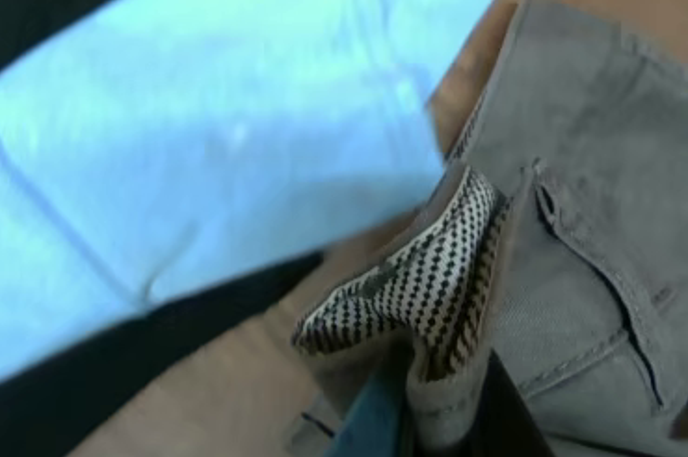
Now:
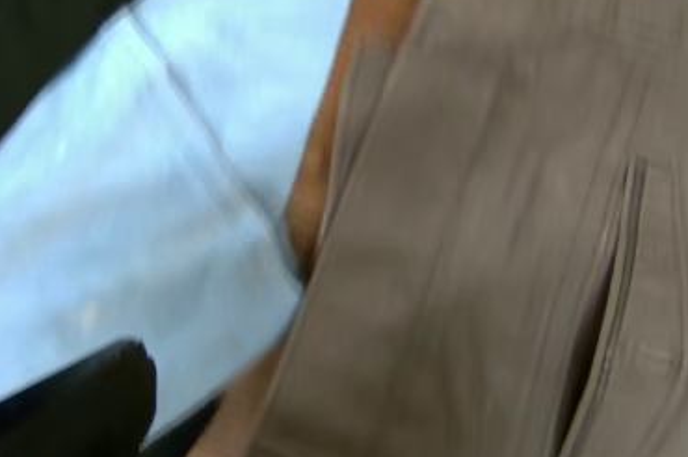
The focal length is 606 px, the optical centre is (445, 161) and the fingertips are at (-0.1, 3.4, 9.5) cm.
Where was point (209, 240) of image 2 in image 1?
[361, 99]
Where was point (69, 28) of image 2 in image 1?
out of view
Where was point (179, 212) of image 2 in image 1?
[339, 67]
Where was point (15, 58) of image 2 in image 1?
out of view
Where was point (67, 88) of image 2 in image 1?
out of view
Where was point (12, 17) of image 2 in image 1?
out of view
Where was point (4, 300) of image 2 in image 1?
[166, 94]
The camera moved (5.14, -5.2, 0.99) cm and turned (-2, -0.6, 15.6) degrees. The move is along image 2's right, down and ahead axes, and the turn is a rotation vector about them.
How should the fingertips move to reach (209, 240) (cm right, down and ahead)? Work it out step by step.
Same point in image 1: (361, 99)
Lens distortion: small
With the camera's turn undone = (361, 99) rotated by (2, 0.6, -15.6) degrees = (351, 102)
Disparity in x = 351 - 209 = 142 px
Pixels from centre = 351 - 445 = -94 px
Depth = (focal length * move right - pixels from centre * move ahead) / disparity = (606 * 5.14 - (-94) * 0.99) / 142 = (3114.84 - (-93.06)) / 142 = 3207.9 / 142 = 22.6 cm
Right of the camera = (x - centre x) * depth / focal length = (209 - 445) * 22.6 / 606 = -8.8 cm
Down from the camera = (y - centre y) * depth / focal length = (240 - 161) * 22.6 / 606 = 2.9 cm
Offset = (right, down, depth) - fingertips = (-8.8, 2.9, 22.6) - (-0.1, 3.4, 9.5) = (-8.7, -0.5, 13.1) cm
If I closed now, would that point be between the fingertips? no
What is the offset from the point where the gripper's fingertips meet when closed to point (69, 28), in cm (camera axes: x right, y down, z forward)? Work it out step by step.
Same point in image 1: out of view, so can't triangulate
Estimated depth ≈ 23.4 cm
Right of the camera ≈ -14.7 cm
Down from the camera ≈ -5.2 cm
Offset = (right, down, depth) - fingertips = (-14.7, -5.2, 23.4) - (-0.1, 3.4, 9.5) = (-14.6, -8.6, 13.9) cm
If I closed now, would that point be between the fingertips? no
